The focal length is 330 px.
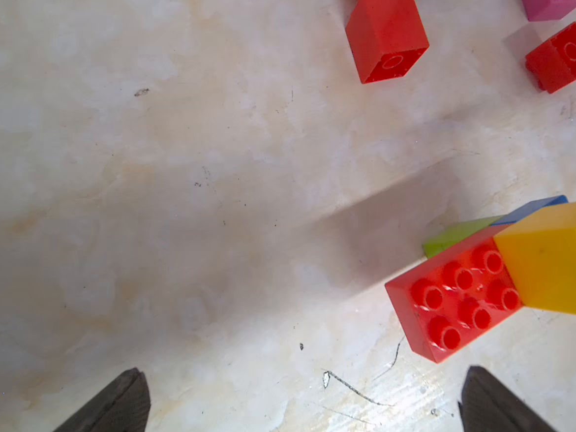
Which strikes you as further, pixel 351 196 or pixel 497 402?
pixel 351 196

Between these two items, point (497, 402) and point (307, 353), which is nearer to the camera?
point (497, 402)

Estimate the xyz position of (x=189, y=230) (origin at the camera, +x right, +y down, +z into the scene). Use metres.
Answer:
(-0.052, 0.007, 0.180)

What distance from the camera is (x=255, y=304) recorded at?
180 mm

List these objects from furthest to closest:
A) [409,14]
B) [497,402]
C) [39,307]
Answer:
[409,14], [39,307], [497,402]

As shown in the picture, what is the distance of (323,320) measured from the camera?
185 millimetres

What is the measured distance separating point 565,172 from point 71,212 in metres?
0.31

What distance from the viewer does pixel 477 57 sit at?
22.9 cm

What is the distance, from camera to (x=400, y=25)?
18.5 centimetres

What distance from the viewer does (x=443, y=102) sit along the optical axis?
0.22 meters

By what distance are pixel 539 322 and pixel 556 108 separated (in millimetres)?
146

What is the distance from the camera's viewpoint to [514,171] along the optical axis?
22.1 cm

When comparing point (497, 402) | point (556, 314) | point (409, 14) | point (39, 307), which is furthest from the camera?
point (556, 314)

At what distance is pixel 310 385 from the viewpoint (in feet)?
0.59

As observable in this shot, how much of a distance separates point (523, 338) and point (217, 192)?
20.5 cm

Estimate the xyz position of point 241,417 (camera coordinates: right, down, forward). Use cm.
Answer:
(-2.3, 9.5, 17.2)

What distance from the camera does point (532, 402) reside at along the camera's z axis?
0.651 ft

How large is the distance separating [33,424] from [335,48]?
0.25 m

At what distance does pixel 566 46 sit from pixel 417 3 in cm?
10.7

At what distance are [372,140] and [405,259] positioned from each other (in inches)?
2.81

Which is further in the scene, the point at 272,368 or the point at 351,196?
the point at 351,196

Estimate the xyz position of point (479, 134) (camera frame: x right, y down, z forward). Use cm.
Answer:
(13.1, -5.3, 22.0)

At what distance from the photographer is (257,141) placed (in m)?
0.19
